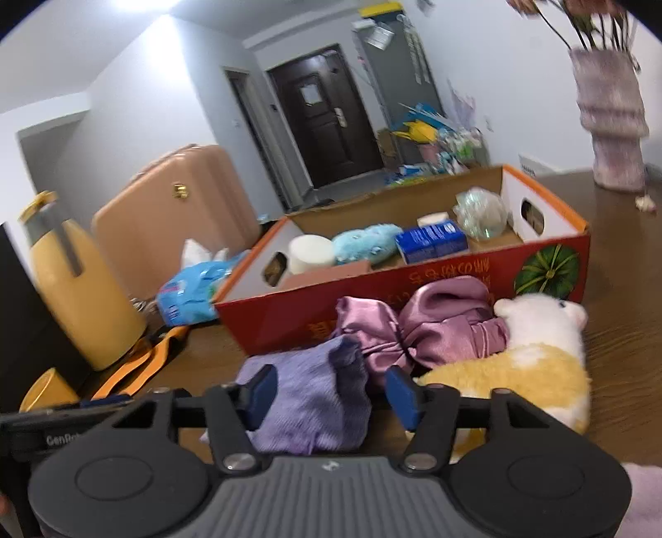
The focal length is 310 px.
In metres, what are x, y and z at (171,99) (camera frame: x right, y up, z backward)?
(-1.465, 1.813, -2.076)

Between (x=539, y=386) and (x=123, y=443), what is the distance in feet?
0.503

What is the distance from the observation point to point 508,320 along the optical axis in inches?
6.54

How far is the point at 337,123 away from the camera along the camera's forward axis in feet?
13.192

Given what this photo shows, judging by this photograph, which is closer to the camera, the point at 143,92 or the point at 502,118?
the point at 502,118

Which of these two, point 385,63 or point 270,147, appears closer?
point 385,63

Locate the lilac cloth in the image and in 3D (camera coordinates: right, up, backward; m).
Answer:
(307, 404), at (-0.015, -0.064, -0.179)

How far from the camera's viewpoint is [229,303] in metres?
0.265

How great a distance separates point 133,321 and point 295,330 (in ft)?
1.192

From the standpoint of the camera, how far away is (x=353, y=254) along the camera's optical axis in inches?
14.03

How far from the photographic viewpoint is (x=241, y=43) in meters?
3.080

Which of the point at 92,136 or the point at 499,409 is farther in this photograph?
the point at 92,136

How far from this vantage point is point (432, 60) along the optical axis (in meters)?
1.908

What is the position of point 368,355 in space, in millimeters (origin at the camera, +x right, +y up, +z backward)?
(24, -37, -198)

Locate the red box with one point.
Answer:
(414, 285)

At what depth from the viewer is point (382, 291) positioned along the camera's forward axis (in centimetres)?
22.1

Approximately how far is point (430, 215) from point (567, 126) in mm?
813

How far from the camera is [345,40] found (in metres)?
3.241

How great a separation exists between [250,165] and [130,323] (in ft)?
9.477
